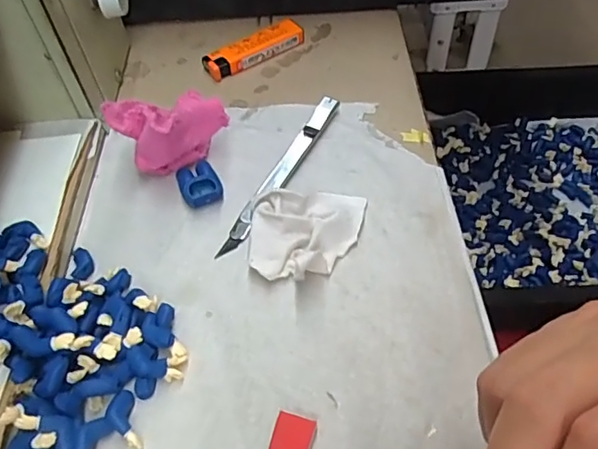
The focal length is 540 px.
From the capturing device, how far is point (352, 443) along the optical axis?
24.1 cm

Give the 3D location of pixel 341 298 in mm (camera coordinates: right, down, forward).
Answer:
(23, 39, 287)

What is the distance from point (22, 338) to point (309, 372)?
0.440ft

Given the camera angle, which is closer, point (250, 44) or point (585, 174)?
point (250, 44)

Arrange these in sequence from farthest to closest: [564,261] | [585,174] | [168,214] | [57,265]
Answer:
[585,174]
[564,261]
[168,214]
[57,265]

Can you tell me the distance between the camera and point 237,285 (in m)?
0.296

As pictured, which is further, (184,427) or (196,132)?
(196,132)

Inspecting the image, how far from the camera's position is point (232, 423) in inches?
9.83

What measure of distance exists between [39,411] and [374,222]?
196 millimetres

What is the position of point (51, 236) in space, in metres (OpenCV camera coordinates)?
(-0.136, 0.007, 0.297)

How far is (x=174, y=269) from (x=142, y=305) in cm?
3.7

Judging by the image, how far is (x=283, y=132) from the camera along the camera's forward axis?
36.2 cm

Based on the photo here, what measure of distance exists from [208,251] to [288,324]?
2.60 inches

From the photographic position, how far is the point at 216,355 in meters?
0.270

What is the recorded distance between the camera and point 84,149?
34.0 centimetres

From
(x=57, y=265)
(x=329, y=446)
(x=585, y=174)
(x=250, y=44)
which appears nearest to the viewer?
(x=329, y=446)

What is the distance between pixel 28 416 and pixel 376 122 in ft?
0.863

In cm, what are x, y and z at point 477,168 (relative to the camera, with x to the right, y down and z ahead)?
(21.2, -6.6, 64.4)

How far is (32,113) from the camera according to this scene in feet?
1.153

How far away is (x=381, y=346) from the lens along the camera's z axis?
267 millimetres

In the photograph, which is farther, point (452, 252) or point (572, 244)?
point (572, 244)

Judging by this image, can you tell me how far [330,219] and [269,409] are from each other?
10.9cm

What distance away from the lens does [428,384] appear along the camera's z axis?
0.254 metres
